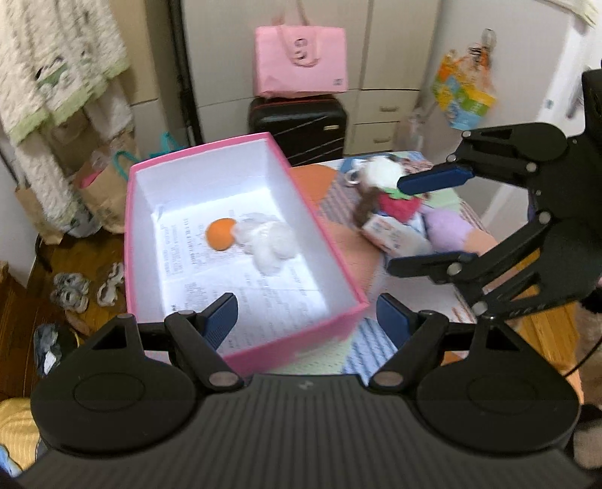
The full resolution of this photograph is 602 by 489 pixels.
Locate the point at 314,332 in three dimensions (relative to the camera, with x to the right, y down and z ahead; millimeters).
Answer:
(9, 84, 225)

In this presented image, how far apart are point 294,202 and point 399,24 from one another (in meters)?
1.069

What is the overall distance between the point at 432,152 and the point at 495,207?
44.4 centimetres

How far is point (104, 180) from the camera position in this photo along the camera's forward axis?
0.811m

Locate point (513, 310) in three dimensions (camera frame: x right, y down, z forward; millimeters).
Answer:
(95, 35, 98)

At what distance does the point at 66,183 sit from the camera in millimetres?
641

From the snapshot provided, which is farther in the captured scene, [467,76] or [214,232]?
[467,76]

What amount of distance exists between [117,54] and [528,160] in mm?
1089

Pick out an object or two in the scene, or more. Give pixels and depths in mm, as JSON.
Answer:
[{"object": "black suitcase", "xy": [297, 129], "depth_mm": 936}, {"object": "pink paper bag", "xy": [301, 62], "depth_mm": 841}]

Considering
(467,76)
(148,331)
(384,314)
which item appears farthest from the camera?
(467,76)

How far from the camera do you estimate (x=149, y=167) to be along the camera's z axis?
346 millimetres

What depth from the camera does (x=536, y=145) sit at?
12.5 centimetres

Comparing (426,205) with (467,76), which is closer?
(426,205)

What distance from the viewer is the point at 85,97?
0.576m

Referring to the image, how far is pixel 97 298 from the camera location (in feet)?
2.996

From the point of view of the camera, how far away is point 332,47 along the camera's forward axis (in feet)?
2.733

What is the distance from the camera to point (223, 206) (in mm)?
435

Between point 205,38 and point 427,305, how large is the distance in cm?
101.6
